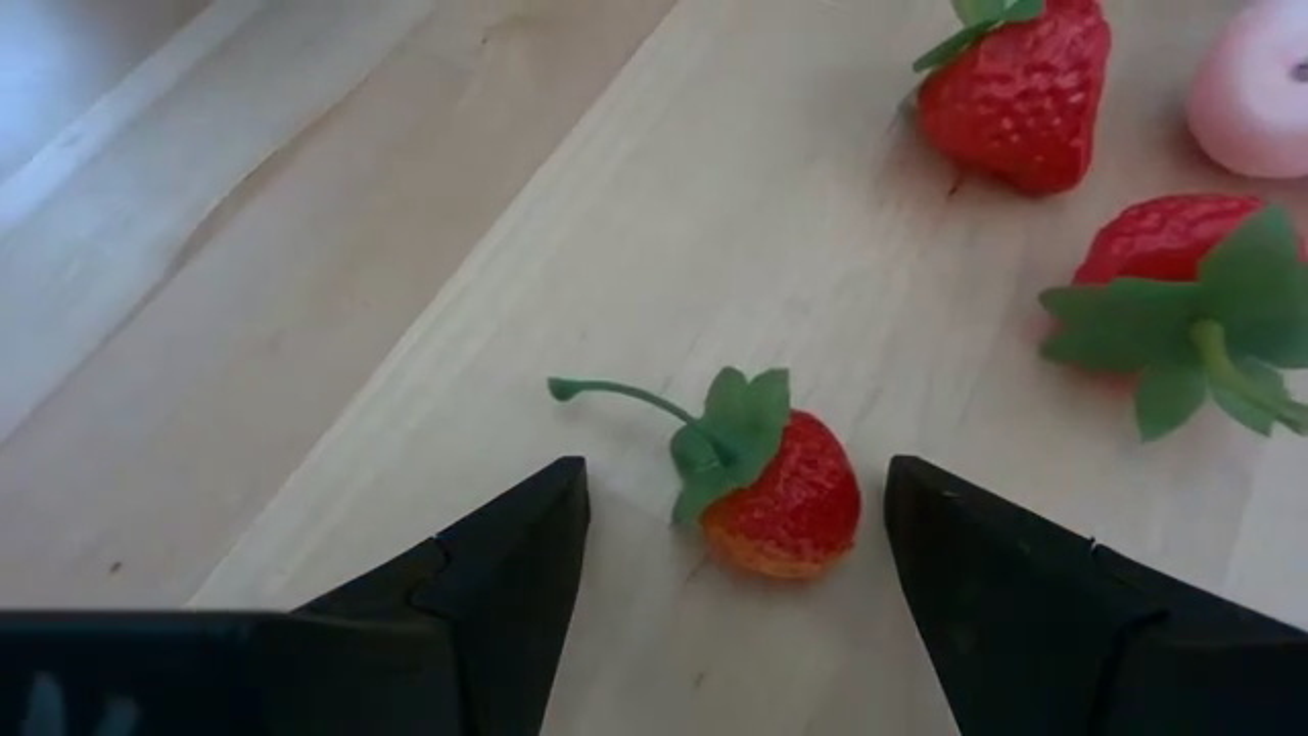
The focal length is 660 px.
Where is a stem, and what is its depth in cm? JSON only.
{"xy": [1229, 377], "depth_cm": 9.6}
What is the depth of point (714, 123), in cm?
13.9
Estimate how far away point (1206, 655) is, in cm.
4.9
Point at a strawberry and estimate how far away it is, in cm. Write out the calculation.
Location: (769, 483)
Edge pixels: (682, 481), (787, 377)
Apparent size = sqrt((787 - 682)**2 + (481 - 377)**2) = 148 px
Real size ~ 2.3 cm
Distance = focal length * real size / apparent size = 660 * 2.3 / 148 = 10.3 cm
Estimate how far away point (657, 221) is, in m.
0.130
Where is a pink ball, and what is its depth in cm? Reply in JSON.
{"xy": [1251, 82], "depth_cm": 11.7}
